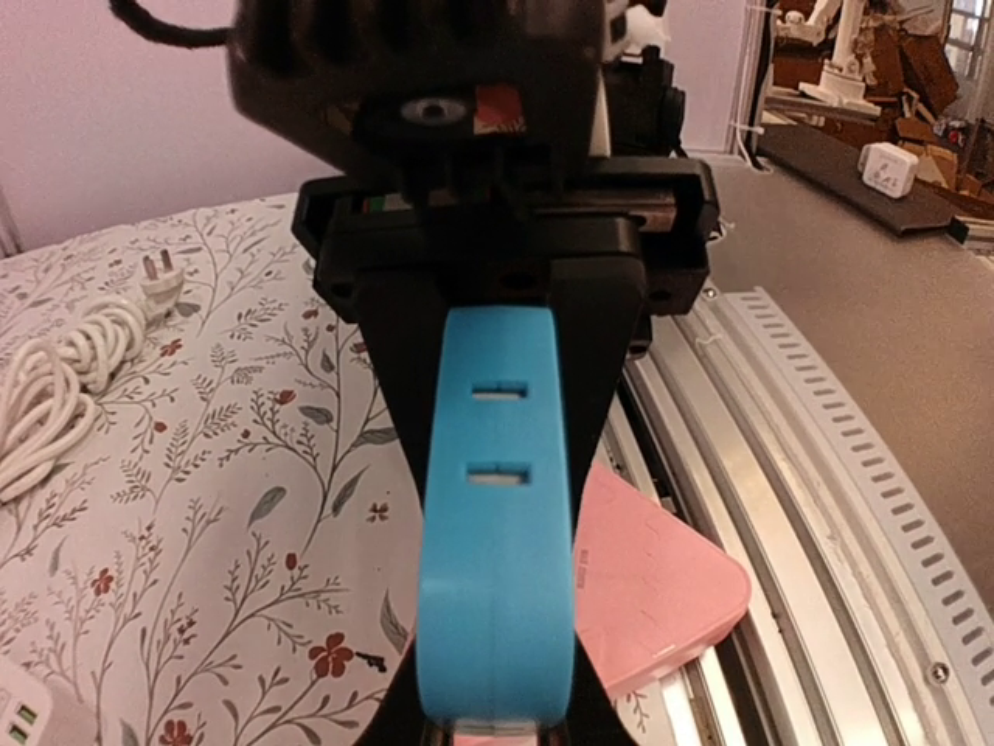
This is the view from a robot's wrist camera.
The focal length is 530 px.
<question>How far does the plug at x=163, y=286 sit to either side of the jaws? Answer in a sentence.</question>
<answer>It comes to 0.237m left.</answer>
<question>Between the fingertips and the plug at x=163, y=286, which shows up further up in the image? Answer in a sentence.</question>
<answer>In the image, the plug at x=163, y=286 appears further up.</answer>
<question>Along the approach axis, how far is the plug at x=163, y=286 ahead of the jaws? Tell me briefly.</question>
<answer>0.259m along the approach axis.</answer>
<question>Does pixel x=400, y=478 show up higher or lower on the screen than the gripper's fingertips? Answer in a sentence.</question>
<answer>Pixel x=400, y=478 is higher in the image.</answer>
